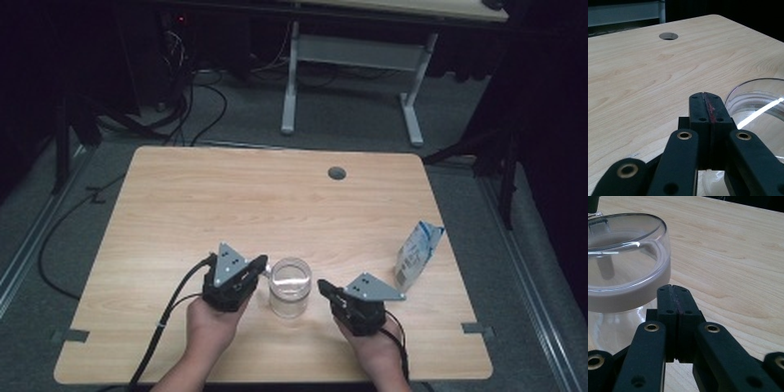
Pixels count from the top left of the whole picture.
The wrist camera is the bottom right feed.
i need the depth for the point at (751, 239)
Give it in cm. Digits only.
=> 34.3
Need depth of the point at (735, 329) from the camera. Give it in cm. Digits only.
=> 19.8
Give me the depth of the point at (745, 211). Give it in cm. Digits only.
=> 44.5
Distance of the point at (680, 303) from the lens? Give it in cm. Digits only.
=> 9.0
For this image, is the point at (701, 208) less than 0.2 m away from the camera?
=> no
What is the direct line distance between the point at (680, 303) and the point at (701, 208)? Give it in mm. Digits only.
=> 416
